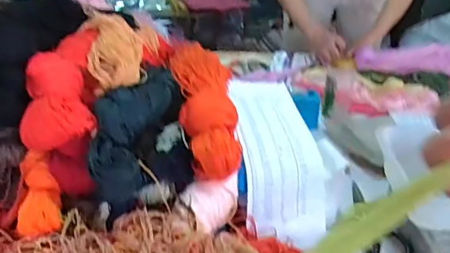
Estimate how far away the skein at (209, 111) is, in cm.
69.4
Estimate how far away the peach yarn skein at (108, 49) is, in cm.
66.7
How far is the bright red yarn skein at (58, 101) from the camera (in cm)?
58.0
